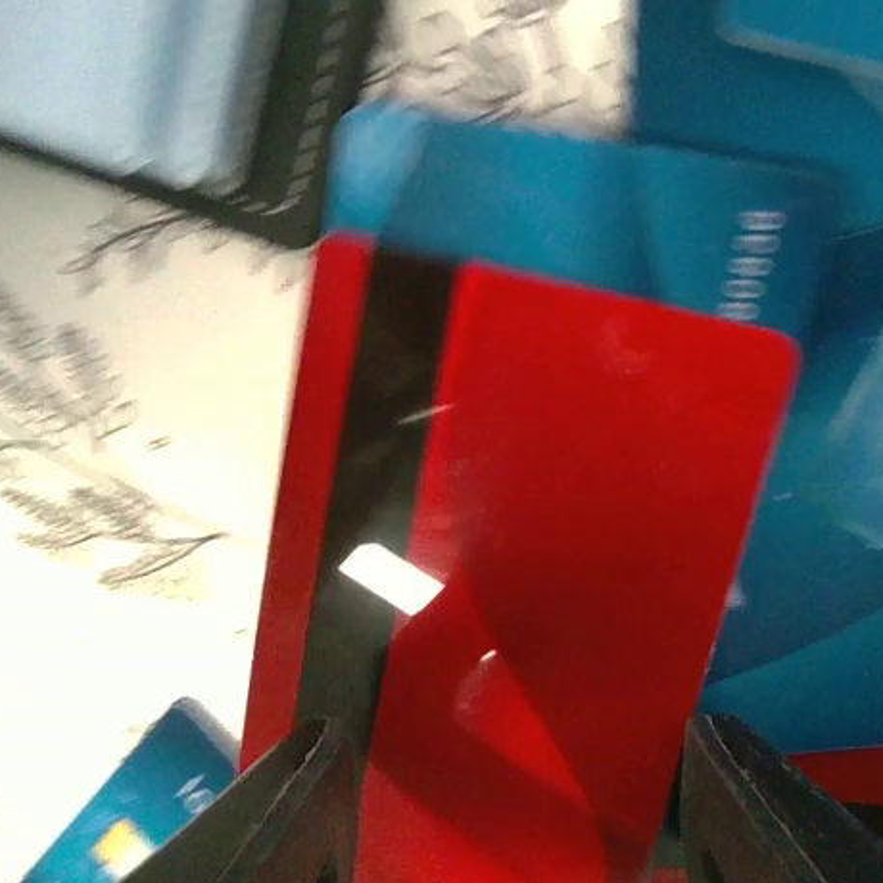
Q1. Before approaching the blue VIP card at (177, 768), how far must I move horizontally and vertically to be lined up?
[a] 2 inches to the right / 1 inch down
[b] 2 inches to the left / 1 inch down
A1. b

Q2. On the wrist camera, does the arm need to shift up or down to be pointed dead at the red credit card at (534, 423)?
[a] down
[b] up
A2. b

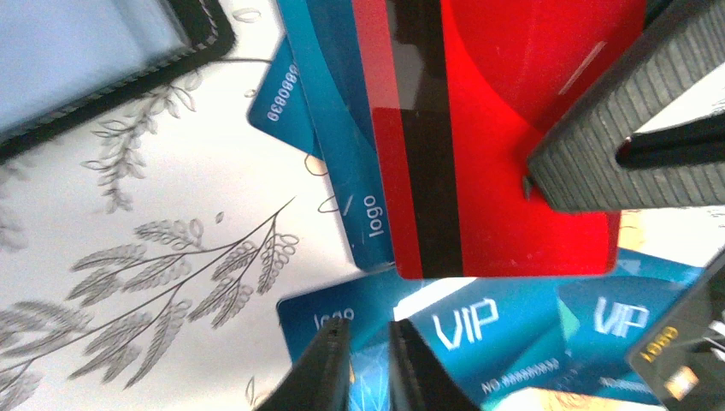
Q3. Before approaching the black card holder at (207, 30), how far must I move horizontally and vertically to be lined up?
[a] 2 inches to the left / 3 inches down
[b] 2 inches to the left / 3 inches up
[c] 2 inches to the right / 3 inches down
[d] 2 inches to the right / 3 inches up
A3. b

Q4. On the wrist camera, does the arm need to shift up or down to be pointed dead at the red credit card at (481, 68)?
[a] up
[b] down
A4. a

